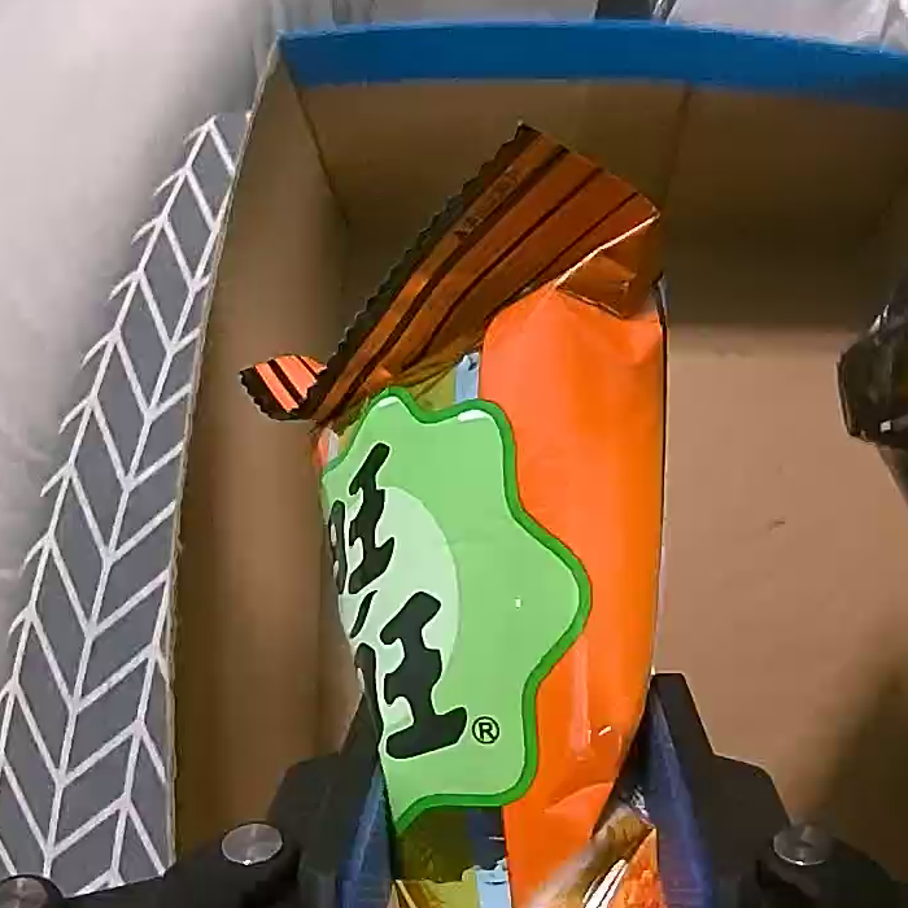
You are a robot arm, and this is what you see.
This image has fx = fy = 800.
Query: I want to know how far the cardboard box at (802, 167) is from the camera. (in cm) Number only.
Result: 25.4
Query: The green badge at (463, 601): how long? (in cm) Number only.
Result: 5.1
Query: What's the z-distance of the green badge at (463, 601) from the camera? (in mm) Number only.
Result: 90
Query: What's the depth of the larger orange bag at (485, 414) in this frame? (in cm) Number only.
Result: 9.4
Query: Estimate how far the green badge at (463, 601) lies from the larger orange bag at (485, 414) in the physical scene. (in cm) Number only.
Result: 2.2
